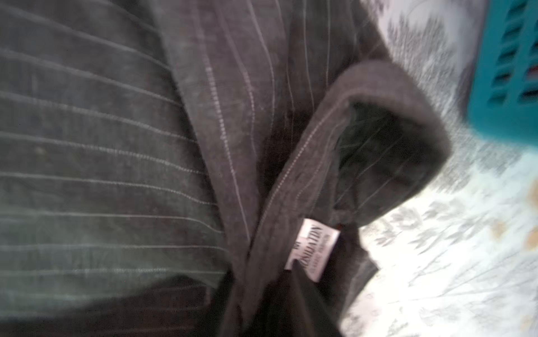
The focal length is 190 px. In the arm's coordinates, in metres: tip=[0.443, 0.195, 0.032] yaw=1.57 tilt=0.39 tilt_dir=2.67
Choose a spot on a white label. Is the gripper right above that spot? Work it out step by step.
White label: at (316, 238)
Where the gripper would land: (264, 272)
Gap right in the image ≈ 0.025 m
Gap up in the image ≈ 0.016 m
Image right, in the arm's axes = (cos(yaw), sin(yaw)) = (cos(1.57), sin(1.57)) = (0.001, 1.000)
Image up, in the arm's axes = (-sin(yaw), cos(yaw)) = (-1.000, 0.001)
Move = gap right * image right + gap up * image up = 0.025 * (0.001, 1.000) + 0.016 * (-1.000, 0.001) = (-0.016, 0.025) m
Target = tip + move = (0.443, 0.195) + (-0.016, 0.025) = (0.427, 0.220) m
Distance to move = sqrt((-0.016)^2 + 0.025^2) = 0.030 m
Lined up (within 0.02 m)? 0.030 >= 0.02, so no
